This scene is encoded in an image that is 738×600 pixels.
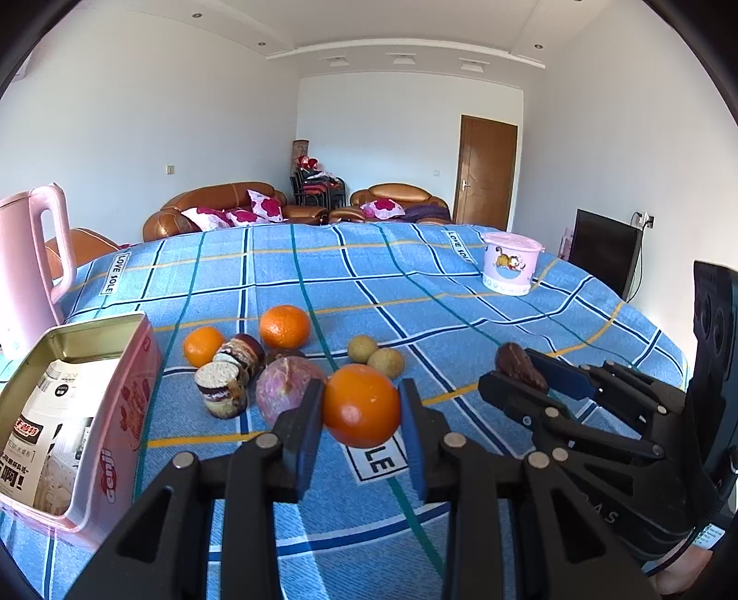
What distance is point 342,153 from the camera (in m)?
3.860

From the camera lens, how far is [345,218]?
331.0cm

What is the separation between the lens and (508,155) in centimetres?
335.4

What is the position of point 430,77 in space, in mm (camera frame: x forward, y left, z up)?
(3036, -1053, 3595)

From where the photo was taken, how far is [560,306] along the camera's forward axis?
0.357 metres

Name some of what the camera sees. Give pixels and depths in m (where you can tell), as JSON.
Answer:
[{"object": "pink cartoon cup", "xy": [510, 269], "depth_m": 0.381}, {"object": "brown door", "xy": [487, 171], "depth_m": 3.561}, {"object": "pink kettle", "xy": [28, 273]}, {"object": "purple round fruit", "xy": [288, 386], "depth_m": 0.144}, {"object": "blue checked tablecloth", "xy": [415, 286], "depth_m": 0.387}, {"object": "open pink tin", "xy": [118, 416]}]

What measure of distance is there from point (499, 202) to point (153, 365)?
15.071 feet

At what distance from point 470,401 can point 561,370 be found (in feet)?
0.257

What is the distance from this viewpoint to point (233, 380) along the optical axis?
6.65 inches

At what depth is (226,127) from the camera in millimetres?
2473

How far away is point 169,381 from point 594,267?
2.235 meters

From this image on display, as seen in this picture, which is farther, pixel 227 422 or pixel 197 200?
pixel 197 200

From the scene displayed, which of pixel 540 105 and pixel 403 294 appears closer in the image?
pixel 403 294

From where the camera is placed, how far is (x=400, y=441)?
16.5 centimetres

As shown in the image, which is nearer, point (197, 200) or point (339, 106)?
point (197, 200)

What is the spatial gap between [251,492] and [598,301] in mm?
469

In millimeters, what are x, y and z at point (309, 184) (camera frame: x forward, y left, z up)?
(3642, 724, 1847)

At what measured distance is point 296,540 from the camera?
101mm
